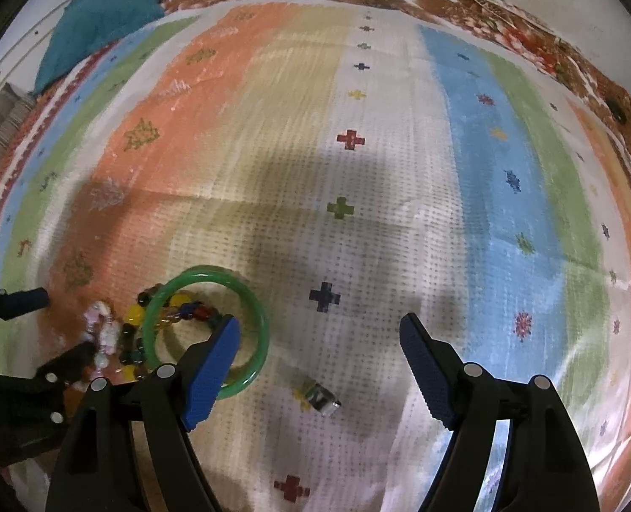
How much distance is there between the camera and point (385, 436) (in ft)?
0.371

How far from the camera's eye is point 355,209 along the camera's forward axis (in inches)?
6.15

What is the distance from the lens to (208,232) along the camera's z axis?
15.3 cm

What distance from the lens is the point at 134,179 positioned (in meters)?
0.166

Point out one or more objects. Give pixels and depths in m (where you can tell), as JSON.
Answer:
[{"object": "green stone", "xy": [321, 397], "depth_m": 0.117}, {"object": "green bangle", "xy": [206, 329]}, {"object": "striped cloth", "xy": [367, 168], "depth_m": 0.167}]

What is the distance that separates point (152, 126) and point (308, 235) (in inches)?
7.34

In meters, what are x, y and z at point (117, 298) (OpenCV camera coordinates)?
(-0.134, 0.029, 0.137)

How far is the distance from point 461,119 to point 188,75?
0.934 feet

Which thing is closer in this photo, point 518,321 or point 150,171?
point 518,321

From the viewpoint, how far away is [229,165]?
0.169 meters

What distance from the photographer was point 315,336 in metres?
0.133

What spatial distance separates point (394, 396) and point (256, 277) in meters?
0.101

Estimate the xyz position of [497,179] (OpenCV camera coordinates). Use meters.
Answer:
(0.147, -0.062, 0.167)

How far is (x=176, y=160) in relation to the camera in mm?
172

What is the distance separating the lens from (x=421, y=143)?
17.5 cm

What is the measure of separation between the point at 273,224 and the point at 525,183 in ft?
0.710

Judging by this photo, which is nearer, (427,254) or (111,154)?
(427,254)

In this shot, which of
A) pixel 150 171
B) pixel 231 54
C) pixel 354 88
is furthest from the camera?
pixel 231 54
